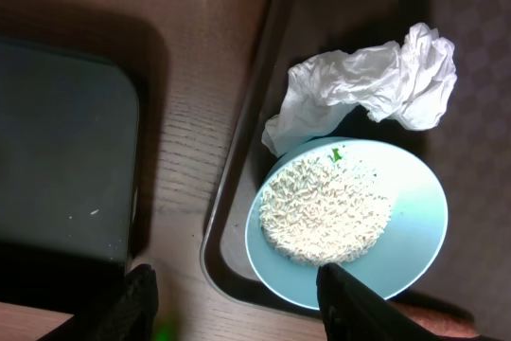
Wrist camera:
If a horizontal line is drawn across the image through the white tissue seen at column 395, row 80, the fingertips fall below it.
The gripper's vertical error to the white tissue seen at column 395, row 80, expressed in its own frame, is 0.045 metres up.
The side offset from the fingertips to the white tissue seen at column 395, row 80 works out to 0.085 metres right.
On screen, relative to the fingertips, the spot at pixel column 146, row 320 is lower.
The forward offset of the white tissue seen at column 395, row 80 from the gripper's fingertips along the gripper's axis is 0.094 metres.
